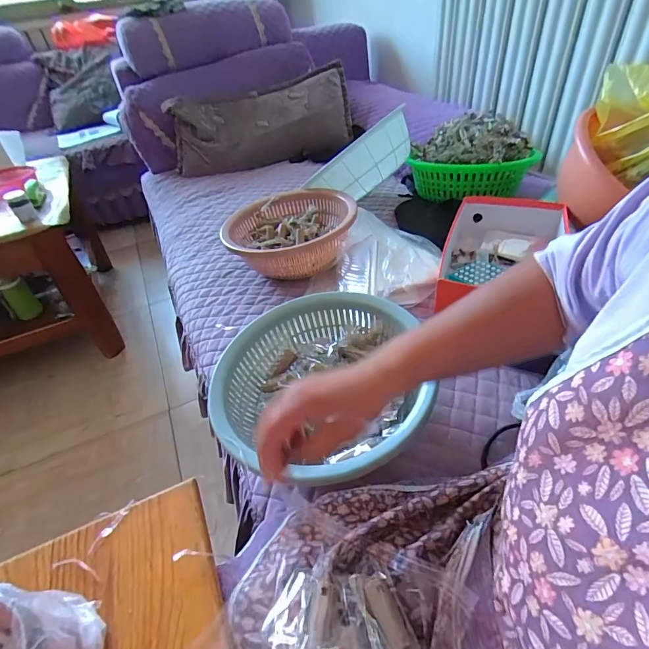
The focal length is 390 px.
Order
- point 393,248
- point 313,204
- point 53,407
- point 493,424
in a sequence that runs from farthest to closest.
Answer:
point 53,407 → point 313,204 → point 393,248 → point 493,424

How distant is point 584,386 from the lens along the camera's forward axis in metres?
0.189

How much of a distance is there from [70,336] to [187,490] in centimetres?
113.3

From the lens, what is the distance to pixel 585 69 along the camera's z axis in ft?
3.475

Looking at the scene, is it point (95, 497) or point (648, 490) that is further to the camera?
point (95, 497)

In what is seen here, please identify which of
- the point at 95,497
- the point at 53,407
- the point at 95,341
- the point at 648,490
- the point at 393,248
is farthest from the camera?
the point at 95,341

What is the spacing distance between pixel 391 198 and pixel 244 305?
0.551 metres

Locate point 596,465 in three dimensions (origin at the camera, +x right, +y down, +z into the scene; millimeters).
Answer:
(126, 65, 181)

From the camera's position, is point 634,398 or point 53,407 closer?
point 634,398

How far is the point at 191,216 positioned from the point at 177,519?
37.09 inches

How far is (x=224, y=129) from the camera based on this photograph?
130.8 cm

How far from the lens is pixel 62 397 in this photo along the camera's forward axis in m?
1.198

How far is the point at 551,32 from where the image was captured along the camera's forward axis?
1121 millimetres

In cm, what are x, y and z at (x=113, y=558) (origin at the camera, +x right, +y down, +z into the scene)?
(-20.4, 22.6, 37.9)

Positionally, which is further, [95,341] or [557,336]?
[95,341]

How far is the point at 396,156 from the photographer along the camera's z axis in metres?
0.905

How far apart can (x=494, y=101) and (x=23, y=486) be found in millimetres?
1821

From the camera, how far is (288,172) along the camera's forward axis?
4.307ft

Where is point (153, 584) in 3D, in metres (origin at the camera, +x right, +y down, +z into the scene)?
(-0.155, 0.236, 0.357)

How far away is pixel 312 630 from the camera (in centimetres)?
30.1

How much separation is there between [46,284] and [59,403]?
44.5cm

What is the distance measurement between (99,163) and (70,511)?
1.538 meters

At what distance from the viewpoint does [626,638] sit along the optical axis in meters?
0.150
